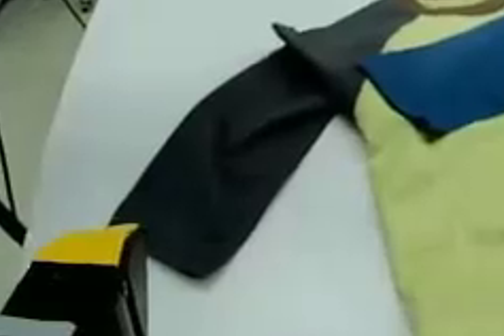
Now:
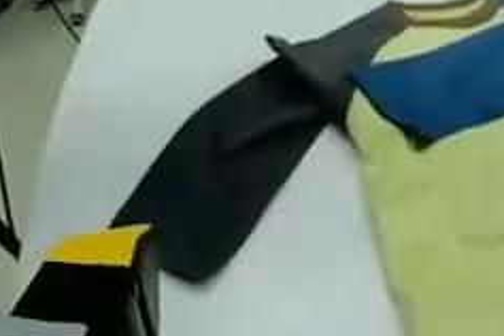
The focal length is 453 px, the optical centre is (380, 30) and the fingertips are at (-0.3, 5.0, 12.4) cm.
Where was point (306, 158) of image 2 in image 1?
[313, 149]
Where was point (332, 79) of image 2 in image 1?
[341, 69]
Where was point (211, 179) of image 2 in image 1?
[216, 172]
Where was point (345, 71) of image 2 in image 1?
[354, 60]
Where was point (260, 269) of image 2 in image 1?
[264, 263]
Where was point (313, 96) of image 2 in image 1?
[321, 86]
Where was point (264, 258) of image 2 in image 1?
[269, 252]
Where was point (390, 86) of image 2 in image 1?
[400, 76]
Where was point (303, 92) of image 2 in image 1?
[311, 82]
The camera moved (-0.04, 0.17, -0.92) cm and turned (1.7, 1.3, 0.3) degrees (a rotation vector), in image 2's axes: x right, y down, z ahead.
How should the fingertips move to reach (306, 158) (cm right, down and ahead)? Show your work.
In image 1: (313, 149)
Lens distortion: small
Without the rotation = (313, 149) rotated by (-1.7, -1.3, -0.3) degrees = (303, 164)
Parallax in y = 164 - 158 = 6 px, too small to triangulate
Depth ≈ 32.8 cm
Right of the camera ≈ -5.5 cm
Down from the camera ≈ 9.6 cm
From the fingertips = (right, down, depth) - fingertips = (-5.5, 9.6, 32.8) - (-0.3, 5.0, 12.4) = (-5.2, 4.6, 20.4) cm
Would the fingertips close on that exact spot? no
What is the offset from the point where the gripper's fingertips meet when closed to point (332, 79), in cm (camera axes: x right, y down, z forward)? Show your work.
In image 1: (341, 69)
Lens distortion: small
Without the rotation = (341, 69) rotated by (-1.7, -1.3, -0.3) degrees = (331, 83)
Parallax in y = 83 - 79 = 4 px, too small to triangulate
Depth ≈ 37.2 cm
Right of the camera = (x - centre x) × depth / focal length = (332 - 380) × 37.2 / 453 = -3.9 cm
Down from the camera = (y - centre y) × depth / focal length = (79 - 30) × 37.2 / 453 = 4.0 cm
From the fingertips = (right, down, depth) - fingertips = (-3.9, 4.0, 37.2) - (-0.3, 5.0, 12.4) = (-3.6, -1.0, 24.8) cm
Would the fingertips close on that exact spot? no
